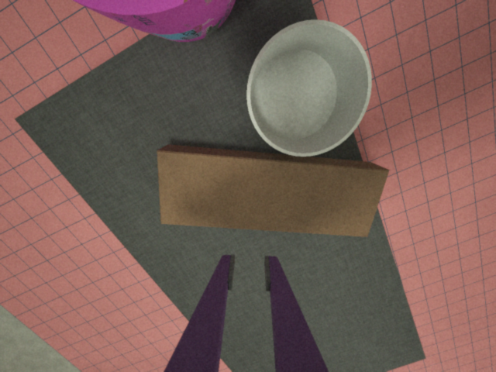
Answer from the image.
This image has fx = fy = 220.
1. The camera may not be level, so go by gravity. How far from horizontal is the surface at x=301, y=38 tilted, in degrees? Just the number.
83
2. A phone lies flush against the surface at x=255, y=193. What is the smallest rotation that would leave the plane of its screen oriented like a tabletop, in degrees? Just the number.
0
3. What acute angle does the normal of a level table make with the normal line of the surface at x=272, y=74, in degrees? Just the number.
0
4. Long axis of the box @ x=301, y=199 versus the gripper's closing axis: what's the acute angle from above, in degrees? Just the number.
4
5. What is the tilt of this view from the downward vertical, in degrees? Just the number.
20
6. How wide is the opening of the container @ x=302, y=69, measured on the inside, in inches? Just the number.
2.4
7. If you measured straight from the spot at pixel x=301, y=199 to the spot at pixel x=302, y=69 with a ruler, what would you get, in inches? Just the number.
3.3
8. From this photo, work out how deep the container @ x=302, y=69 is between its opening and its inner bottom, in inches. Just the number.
1.2
